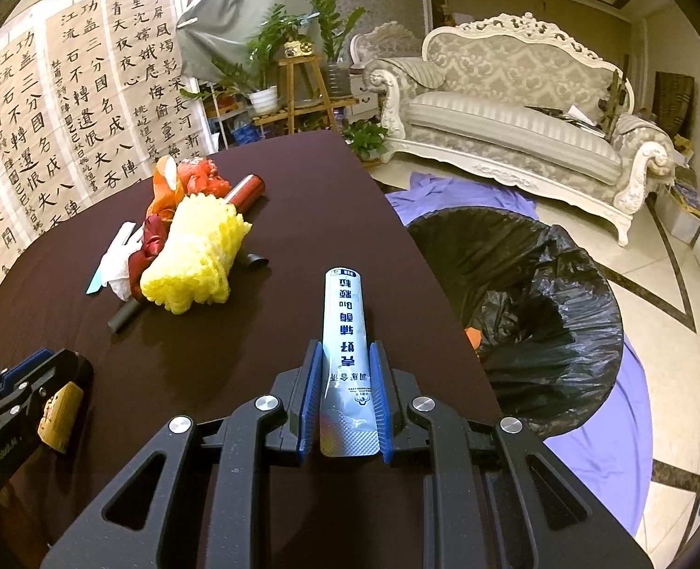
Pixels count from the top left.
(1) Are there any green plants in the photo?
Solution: Yes, there are green potted plants in the background.
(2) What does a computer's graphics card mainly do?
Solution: Renders images for display
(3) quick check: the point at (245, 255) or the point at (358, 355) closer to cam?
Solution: point at (358, 355)
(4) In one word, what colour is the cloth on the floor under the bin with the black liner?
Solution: Purple
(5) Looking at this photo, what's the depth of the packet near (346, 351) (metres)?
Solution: 0.117
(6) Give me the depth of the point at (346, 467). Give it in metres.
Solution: 0.097
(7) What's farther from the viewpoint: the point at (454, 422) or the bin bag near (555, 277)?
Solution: bin bag near (555, 277)
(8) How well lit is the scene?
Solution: Brightly lit indoors
